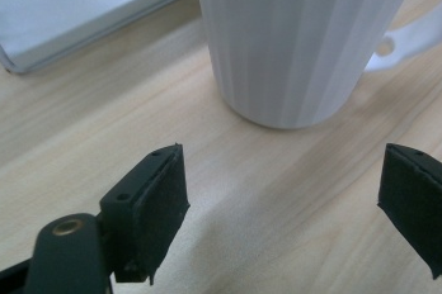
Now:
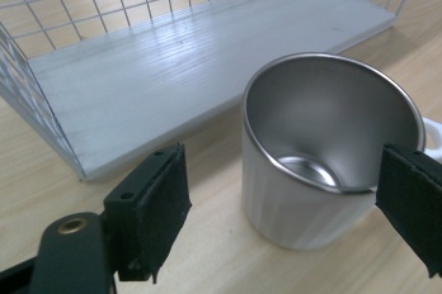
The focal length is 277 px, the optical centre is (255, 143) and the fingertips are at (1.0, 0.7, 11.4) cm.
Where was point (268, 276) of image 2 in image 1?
[252, 163]
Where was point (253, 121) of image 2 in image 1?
out of view
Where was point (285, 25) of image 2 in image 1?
out of view
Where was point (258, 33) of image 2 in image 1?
out of view
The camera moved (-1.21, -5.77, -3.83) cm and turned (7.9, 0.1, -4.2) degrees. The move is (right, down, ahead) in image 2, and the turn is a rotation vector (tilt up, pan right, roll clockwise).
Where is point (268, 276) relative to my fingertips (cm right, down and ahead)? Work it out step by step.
Same point in image 1: (252, 163)
Lens distortion: small
Without the rotation = (252, 163) rotated by (-7.9, -0.1, 4.2) degrees = (249, 202)
Disparity in y = 202 − 276 = -74 px
Pixels from centre = 202 − 143 = 59 px
Depth = (focal length × move down − pixels from centre × move ahead) / disparity = (277 × (-5.77) − 59 × (-3.83)) / (-74) = (-1598.29 − (-225.97)) / (-74) = -1372.32 / (-74) = 18.5 cm
Right of the camera = (x − centre x) × depth / focal length = (268 − 255) × 18.5 / 277 = 0.9 cm
Down from the camera = (y − centre y) × depth / focal length = (276 − 143) × 18.5 / 277 = 8.9 cm
Offset = (right, down, depth) − fingertips = (0.9, 8.9, 18.5) − (1.0, 0.7, 11.4) = (-0.1, 8.2, 7.1) cm
Between the fingers? no
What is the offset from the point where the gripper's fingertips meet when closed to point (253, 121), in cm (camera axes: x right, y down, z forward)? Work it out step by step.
Same point in image 1: out of view, so can't triangulate
Depth by eye ≈ 16.7 cm
Right of the camera = (x − centre x) × depth / focal length = (253 − 255) × 16.7 / 277 = -0.1 cm
Down from the camera = (y − centre y) × depth / focal length = (121 − 143) × 16.7 / 277 = -1.3 cm
Offset = (right, down, depth) − fingertips = (-0.1, -1.3, 16.7) − (1.0, 0.7, 11.4) = (-1.1, -2.0, 5.3) cm
Between the fingers? no
